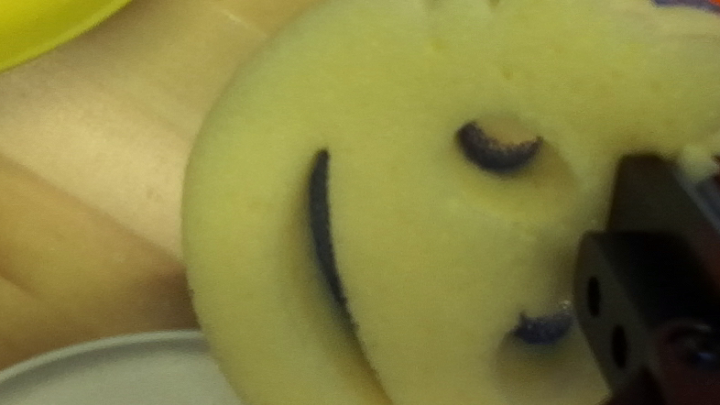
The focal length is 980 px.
Of the point at (480, 165) and the point at (180, 285), which is a longer way from the camera?
=> point at (180, 285)
Say whether the point at (551, 395) is located less than 14 cm from the camera that shot this. Reply YES or NO.
=> NO
Using depth, how far is the point at (531, 279) from the point at (180, 285), in centimetres?
=> 14.3
Is the point at (118, 266) or is the point at (459, 24) the farther one from the camera?
=> point at (118, 266)
